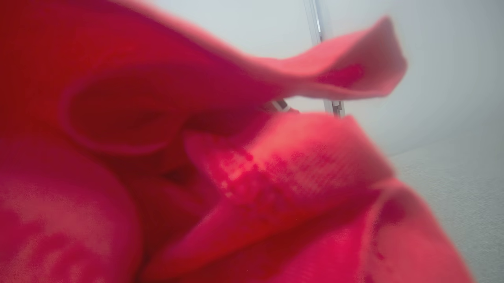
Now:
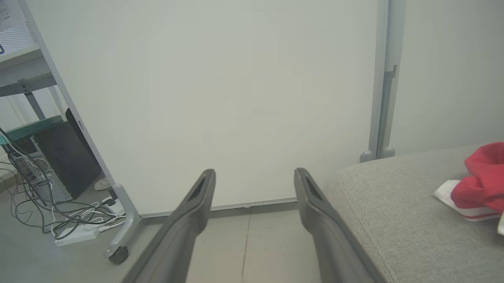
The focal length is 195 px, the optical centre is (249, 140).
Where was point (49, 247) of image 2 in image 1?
out of view
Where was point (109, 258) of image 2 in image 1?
out of view
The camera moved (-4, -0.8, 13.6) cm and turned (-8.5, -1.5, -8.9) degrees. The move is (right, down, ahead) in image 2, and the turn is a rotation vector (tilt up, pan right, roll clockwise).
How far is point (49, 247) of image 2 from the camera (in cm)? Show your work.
Same point in image 1: out of view, so can't triangulate
Depth by eye ≈ 85.7 cm
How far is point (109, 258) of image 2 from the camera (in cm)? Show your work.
Same point in image 1: out of view, so can't triangulate
Depth by eye ≈ 67.7 cm
